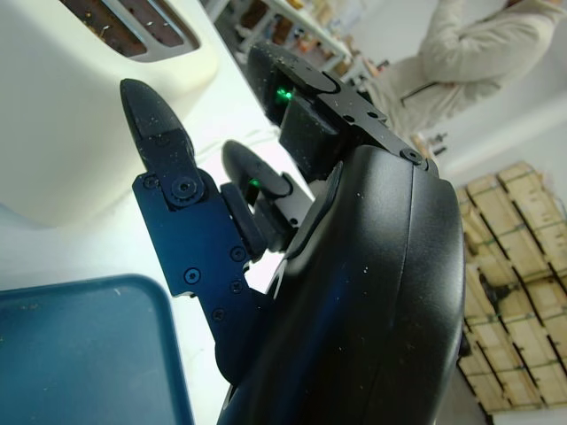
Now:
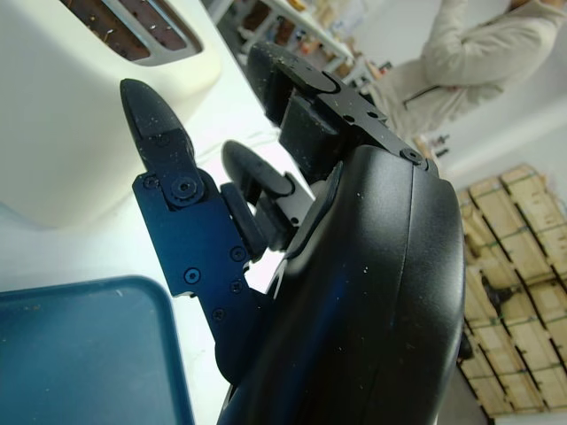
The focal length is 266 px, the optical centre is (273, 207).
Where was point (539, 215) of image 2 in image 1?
[536, 213]
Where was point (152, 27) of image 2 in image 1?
[149, 23]
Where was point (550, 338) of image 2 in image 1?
[548, 335]
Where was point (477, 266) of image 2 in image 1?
[474, 264]
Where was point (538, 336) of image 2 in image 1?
[535, 333]
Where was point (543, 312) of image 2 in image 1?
[540, 310]
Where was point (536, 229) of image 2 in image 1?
[533, 227]
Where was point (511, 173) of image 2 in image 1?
[509, 171]
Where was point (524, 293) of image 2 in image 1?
[521, 290]
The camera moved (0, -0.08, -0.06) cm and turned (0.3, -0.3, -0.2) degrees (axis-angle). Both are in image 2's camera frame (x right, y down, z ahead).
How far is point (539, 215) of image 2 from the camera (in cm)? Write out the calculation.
Match in image 1: (536, 213)
Lens distortion: small
Corrected for the turn = (536, 213) rotated by (-0.3, 0.3, 0.2) degrees = (539, 215)
Shift in x = 539 − 539 = 0 px, too small to triangulate
Depth by eye ≈ 237.5 cm
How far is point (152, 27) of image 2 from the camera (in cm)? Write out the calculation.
Match in image 1: (149, 23)
Lens distortion: small
Corrected for the turn = (149, 23) rotated by (-0.3, 0.3, 0.2) degrees = (152, 25)
Shift in y = 25 − 27 = -2 px, too small to triangulate
Depth by eye ≈ 16.4 cm
